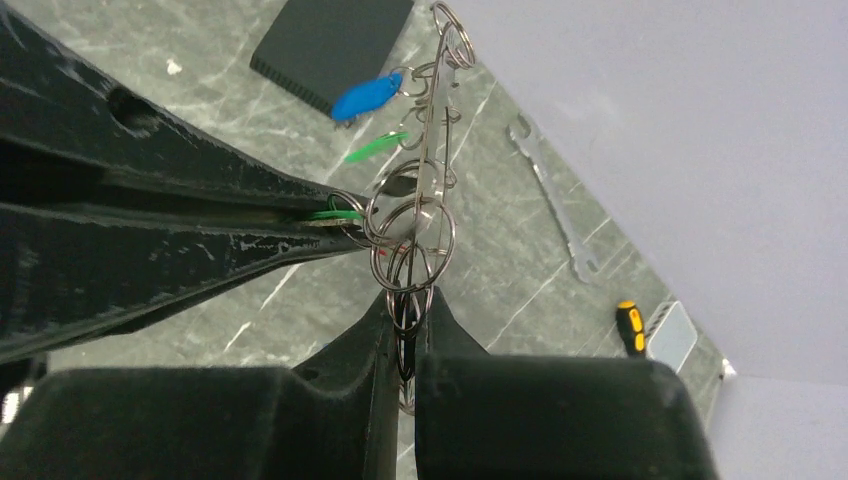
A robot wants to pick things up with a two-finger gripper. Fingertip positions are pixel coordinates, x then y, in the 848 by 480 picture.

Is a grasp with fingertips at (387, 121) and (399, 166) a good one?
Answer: Yes

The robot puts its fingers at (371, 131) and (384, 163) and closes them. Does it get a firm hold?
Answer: Yes

